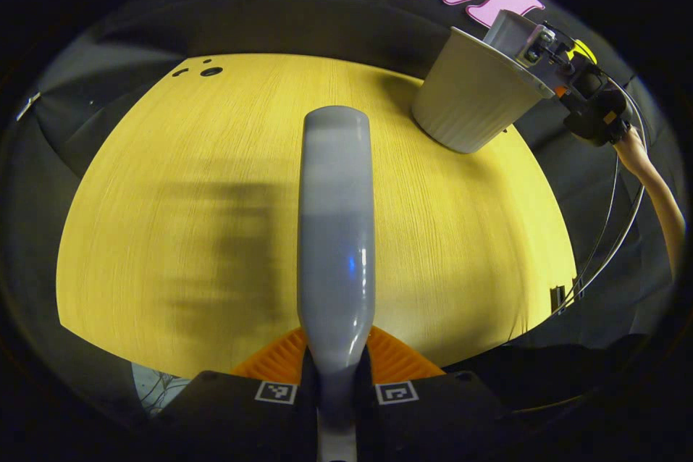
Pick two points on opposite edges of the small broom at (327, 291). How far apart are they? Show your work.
True span ≈ 3.8 cm
Edge pixels: (297, 291), (374, 291)
Span in pixels = 374 - 297 = 77 px
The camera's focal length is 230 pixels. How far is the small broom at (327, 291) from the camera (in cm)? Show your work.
Distance = focal length × true span / span in pixels = 230 × 3.8 / 77 = 11.4 cm
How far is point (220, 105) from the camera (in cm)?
32.5
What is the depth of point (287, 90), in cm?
37.2
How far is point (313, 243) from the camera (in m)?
0.11
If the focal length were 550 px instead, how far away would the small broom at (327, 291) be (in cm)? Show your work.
Distance = focal length × true span / span in pixels = 550 × 3.8 / 77 = 27.1 cm
